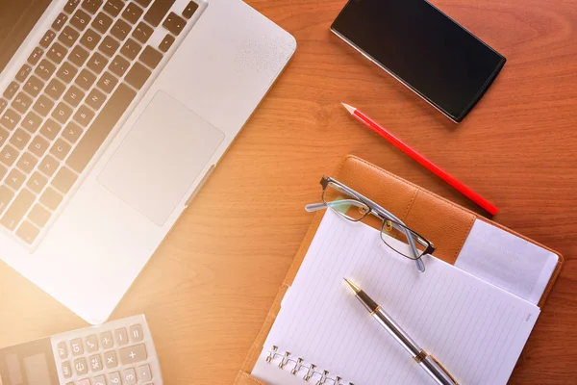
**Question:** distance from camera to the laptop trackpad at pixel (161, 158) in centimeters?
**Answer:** 81.0

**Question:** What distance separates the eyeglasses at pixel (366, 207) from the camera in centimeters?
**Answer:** 80.9

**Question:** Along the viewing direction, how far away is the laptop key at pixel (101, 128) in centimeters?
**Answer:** 80.2

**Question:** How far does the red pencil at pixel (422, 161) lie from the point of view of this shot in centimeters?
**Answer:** 82.0

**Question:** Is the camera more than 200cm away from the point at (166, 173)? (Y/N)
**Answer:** N

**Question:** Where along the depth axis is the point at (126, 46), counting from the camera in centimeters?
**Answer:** 80.1

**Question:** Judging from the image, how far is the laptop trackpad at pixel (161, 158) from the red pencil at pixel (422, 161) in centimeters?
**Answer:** 25.3

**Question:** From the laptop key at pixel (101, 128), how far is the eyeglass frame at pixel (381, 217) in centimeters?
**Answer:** 28.0

